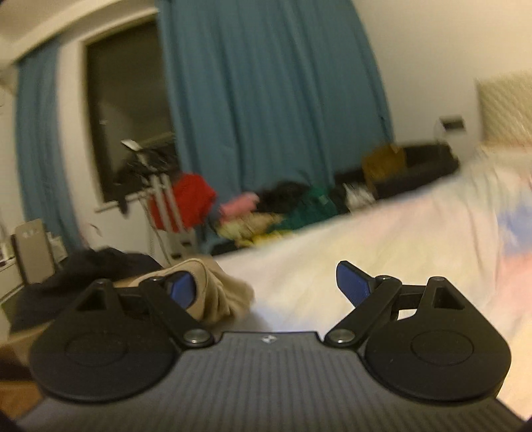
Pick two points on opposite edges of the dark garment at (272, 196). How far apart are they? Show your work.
Physical span ≈ 24.5 cm
Opposite edges: (258, 196), (300, 198)
Span in the image = √((300 − 258)² + (198 − 196)²) = 42 px
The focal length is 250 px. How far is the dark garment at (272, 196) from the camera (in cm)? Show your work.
Distance = focal length × physical span ÷ span in the image = 250 × 24.5 ÷ 42 = 145.8 cm
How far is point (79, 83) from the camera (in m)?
1.30
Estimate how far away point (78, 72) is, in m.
1.28
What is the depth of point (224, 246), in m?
1.28
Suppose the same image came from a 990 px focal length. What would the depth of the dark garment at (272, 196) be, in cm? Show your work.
Distance = focal length × physical span ÷ span in the image = 990 × 24.5 ÷ 42 = 577.5 cm
